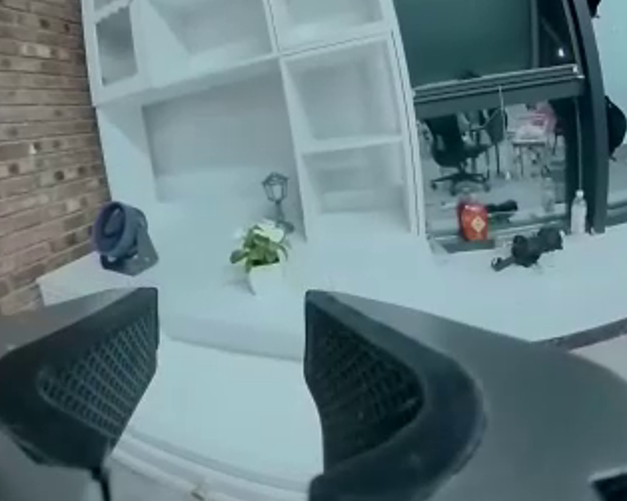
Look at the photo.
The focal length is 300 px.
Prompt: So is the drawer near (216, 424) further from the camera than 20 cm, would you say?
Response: yes

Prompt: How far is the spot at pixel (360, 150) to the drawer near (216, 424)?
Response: 87.1 cm

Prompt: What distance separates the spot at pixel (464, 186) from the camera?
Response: 145.2 cm

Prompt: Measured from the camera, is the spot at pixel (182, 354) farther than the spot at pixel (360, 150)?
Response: no

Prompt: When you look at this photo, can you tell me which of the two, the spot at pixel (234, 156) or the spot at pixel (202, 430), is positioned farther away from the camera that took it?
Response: the spot at pixel (234, 156)

